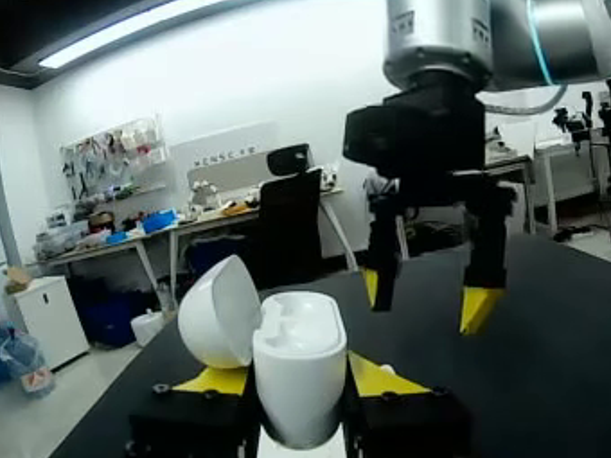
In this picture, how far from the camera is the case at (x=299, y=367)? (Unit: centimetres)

8.4 centimetres.

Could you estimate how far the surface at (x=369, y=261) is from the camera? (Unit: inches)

12.8 inches.

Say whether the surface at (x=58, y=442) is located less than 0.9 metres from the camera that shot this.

No.

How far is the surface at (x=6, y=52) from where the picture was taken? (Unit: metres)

2.554 metres.

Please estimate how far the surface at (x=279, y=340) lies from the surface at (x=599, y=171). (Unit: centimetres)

397.1 centimetres.

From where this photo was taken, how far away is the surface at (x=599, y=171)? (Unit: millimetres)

2818 millimetres.

